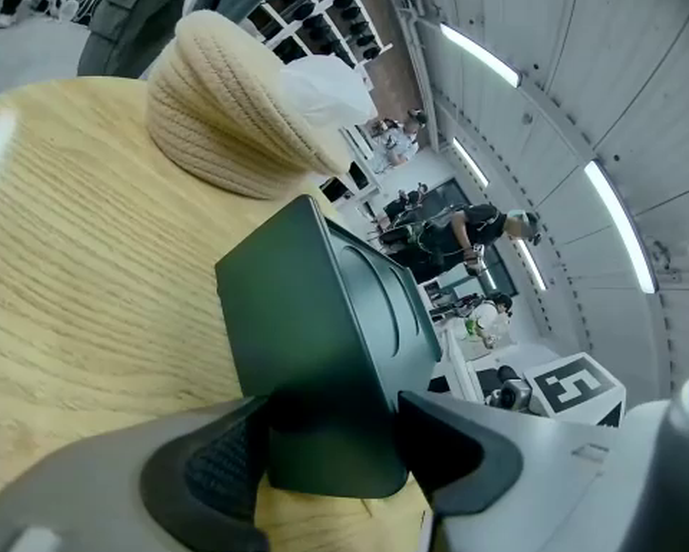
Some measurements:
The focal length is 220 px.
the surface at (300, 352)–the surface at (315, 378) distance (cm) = 1.3
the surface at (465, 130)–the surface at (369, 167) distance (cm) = 358.5
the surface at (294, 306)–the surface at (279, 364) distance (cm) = 2.9
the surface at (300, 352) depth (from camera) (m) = 0.091
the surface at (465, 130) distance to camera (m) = 3.706
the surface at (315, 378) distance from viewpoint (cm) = 8.6
